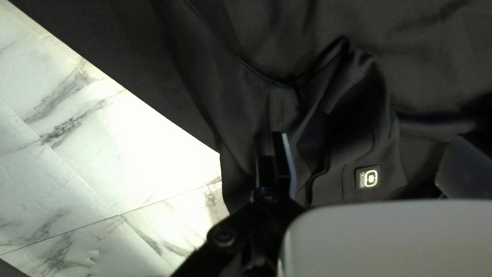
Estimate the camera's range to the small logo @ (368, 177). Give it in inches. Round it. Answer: 10
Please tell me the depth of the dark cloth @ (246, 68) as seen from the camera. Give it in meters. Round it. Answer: 0.19
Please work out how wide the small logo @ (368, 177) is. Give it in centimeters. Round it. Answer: 2
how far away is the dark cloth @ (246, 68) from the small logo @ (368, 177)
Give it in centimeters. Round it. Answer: 14
